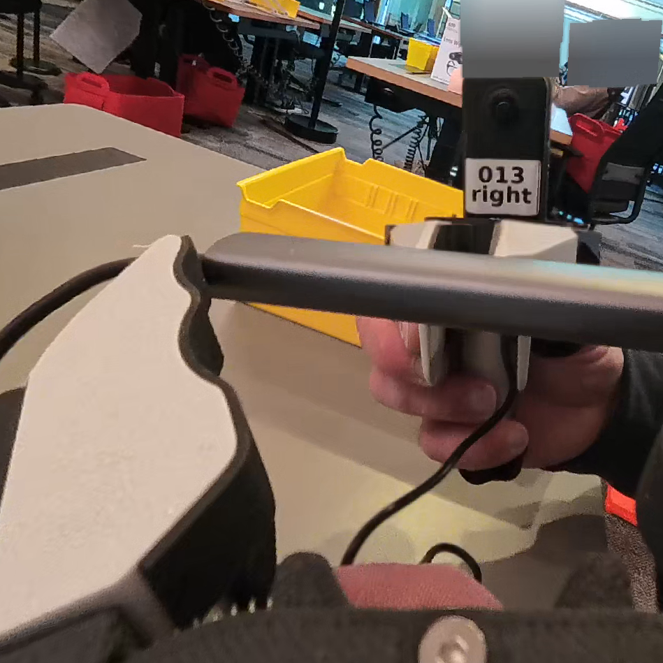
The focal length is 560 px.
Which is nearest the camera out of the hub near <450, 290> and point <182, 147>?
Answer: the hub near <450, 290>
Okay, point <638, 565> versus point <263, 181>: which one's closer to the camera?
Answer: point <263, 181>
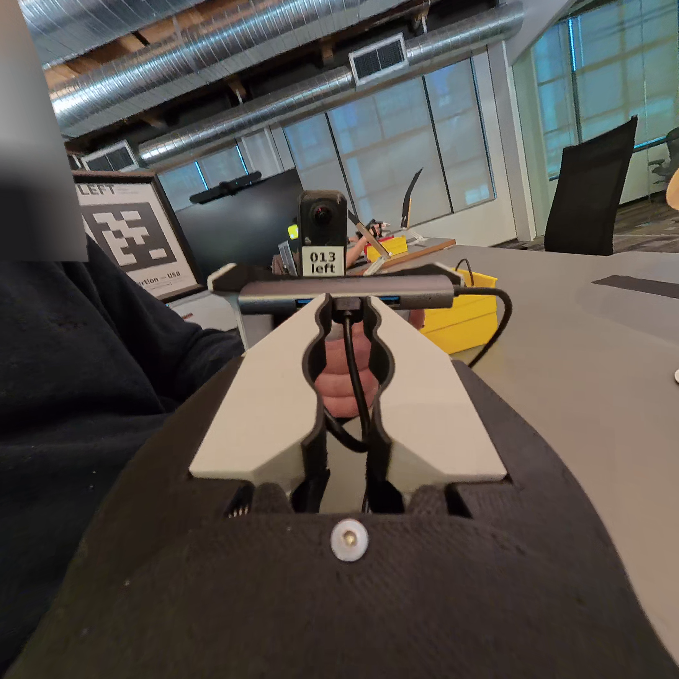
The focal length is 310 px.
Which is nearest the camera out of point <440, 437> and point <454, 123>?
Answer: point <440, 437>
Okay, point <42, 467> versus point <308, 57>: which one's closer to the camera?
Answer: point <42, 467>
